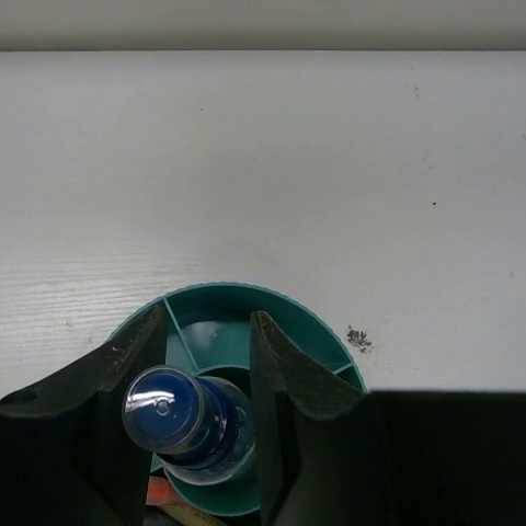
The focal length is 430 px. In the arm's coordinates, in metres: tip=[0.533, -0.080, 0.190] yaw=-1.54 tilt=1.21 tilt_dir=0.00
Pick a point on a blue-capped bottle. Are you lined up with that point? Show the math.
Blue-capped bottle: at (181, 416)
Where the gripper would land if it went straight down: (197, 355)
Error right in the picture ~ -0.007 m
Error up in the picture ~ -0.032 m
Picture right, in the arm's axes = (cos(yaw), sin(yaw)) = (cos(-1.54), sin(-1.54)) = (0.031, -1.000)
Picture up, in the arm's axes = (-sin(yaw), cos(yaw)) = (1.000, 0.031)
Move = error right * picture right + error up * picture up = -0.007 * (0.031, -1.000) + (-0.032) * (1.000, 0.031) = (-0.032, 0.006) m
New position = tip + move = (0.533, -0.080) + (-0.032, 0.006) = (0.501, -0.074) m
Distance to move = sqrt((-0.032)**2 + 0.006**2) = 0.033 m
Lined up (within 0.02 m)? 0.033 >= 0.02, so no
